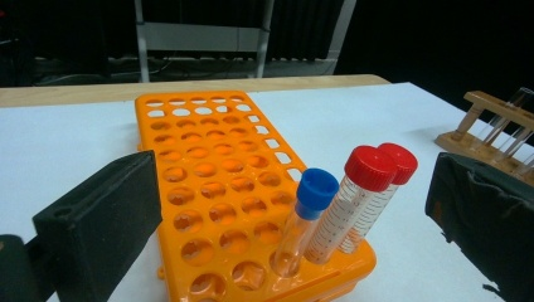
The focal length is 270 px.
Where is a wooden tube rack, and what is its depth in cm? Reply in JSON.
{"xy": [456, 141], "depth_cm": 40.2}
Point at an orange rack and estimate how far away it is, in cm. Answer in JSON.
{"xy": [231, 166], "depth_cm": 22.4}
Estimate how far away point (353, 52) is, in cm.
148.7
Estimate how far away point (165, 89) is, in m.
0.441
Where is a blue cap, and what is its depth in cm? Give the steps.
Pixel: (318, 189)
Edges: (302, 218), (325, 171)
Span in pixels = √((325 − 302)² + (218 − 171)²) = 52 px
True span ≈ 2.3 cm
Depth = focal length × true span / span in pixels = 270 × 2.3 / 52 = 11.9 cm
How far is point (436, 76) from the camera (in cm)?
109.0
